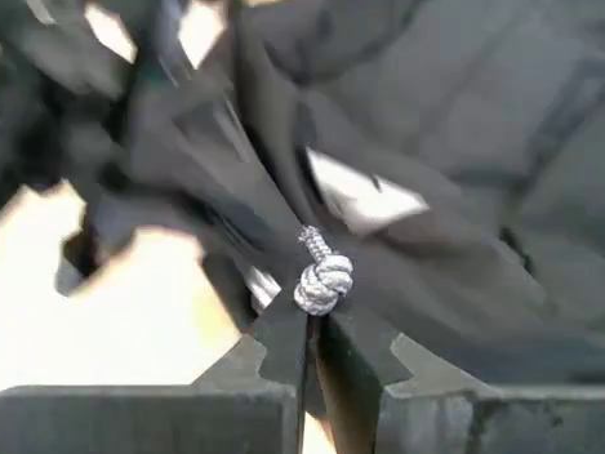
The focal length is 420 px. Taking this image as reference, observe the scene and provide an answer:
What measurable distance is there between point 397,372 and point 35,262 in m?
0.268

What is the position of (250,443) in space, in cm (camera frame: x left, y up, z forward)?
(0.4, -1.8, 3.4)

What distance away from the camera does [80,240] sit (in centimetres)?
18.5

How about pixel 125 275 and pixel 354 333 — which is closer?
pixel 354 333

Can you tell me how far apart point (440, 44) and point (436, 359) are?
0.297 metres

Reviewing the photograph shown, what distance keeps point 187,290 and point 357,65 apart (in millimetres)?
196

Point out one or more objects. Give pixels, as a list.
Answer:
- knotted zipper cord (321, 284)

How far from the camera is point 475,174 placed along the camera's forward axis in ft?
0.919

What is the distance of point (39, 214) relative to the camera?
274mm

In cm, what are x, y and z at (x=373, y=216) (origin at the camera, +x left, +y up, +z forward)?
(-3.9, 0.6, 23.6)

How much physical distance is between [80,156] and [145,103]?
0.036 metres

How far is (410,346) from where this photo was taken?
0.233 feet

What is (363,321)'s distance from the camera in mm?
80

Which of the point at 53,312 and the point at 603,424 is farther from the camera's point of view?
the point at 53,312

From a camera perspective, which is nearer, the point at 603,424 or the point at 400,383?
the point at 603,424

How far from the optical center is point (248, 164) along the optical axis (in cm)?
16.0

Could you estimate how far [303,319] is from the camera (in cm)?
8.1

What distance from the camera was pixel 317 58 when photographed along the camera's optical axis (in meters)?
0.294
